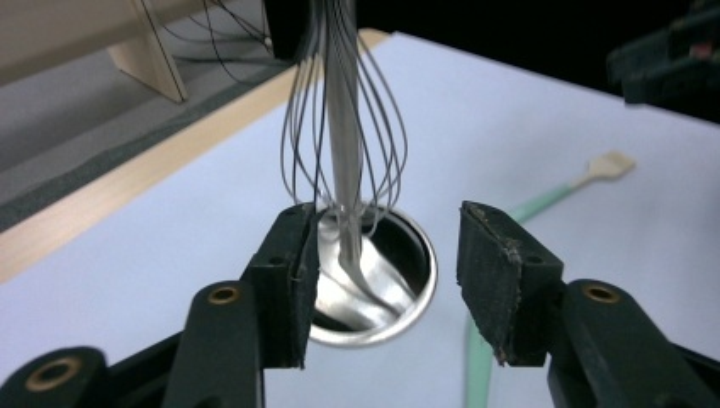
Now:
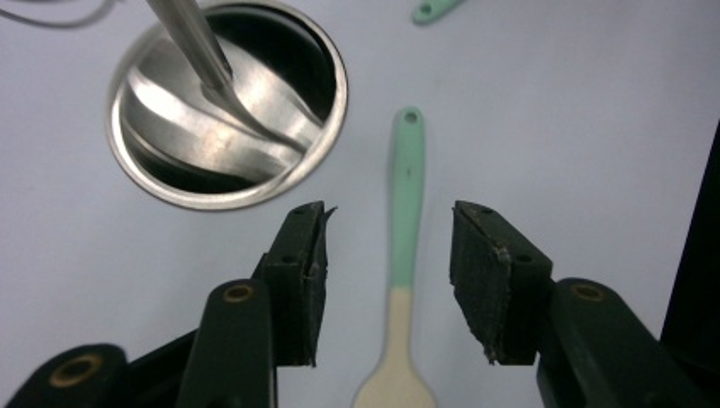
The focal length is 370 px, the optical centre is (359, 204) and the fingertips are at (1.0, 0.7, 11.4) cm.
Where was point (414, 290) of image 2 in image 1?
out of view
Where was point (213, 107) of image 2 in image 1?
[340, 273]
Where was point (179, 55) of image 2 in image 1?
[332, 234]
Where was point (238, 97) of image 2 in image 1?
[360, 268]
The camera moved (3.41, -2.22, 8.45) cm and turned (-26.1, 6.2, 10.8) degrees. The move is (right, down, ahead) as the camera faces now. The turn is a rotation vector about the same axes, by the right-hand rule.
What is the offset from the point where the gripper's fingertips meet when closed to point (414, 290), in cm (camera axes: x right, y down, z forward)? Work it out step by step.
Same point in image 1: out of view, so can't triangulate
Depth ≈ 19.1 cm
Right of the camera = (x − centre x) × depth ÷ focal length = (414 − 359) × 19.1 ÷ 370 = 2.8 cm
Down from the camera = (y − centre y) × depth ÷ focal length = (290 − 204) × 19.1 ÷ 370 = 4.4 cm
From the fingertips = (right, down, depth) − fingertips = (2.8, 4.4, 19.1) − (1.0, 0.7, 11.4) = (1.8, 3.7, 7.7) cm
Is that point where the fingertips would close? no
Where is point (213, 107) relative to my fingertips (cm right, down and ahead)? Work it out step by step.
Same point in image 1: (340, 273)
Lens distortion: small
With the camera's turn undone = (340, 273) rotated by (26.1, -6.2, -10.8) degrees = (296, 108)
Shift in x = 296 − 213 = 83 px
Pixels from centre = 296 − 359 = -63 px
Depth = (focal length × move right − pixels from centre × move ahead) ÷ shift = (370 × 3.41 − (-63) × 8.45) ÷ 83 = (1261.7 − (-532.35)) ÷ 83 = 1794.05 ÷ 83 = 21.6 cm
Right of the camera = (x − centre x) × depth ÷ focal length = (213 − 359) × 21.6 ÷ 370 = -8.5 cm
Down from the camera = (y − centre y) × depth ÷ focal length = (107 − 204) × 21.6 ÷ 370 = -5.7 cm
From the fingertips = (right, down, depth) − fingertips = (-8.5, -5.7, 21.6) − (1.0, 0.7, 11.4) = (-9.5, -6.4, 10.2) cm
Is that point where the fingertips would close? no
